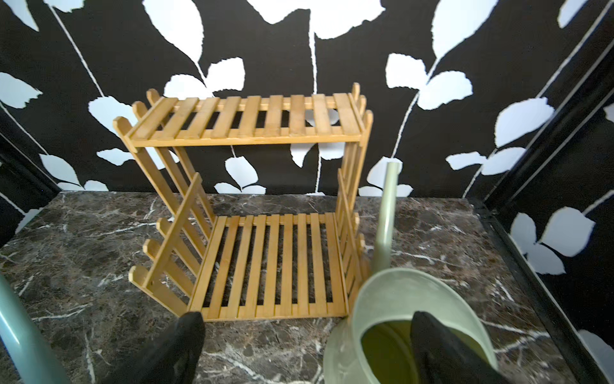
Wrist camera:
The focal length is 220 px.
To be level with the rack at 303,277, the gripper must still advance 24.1 cm.
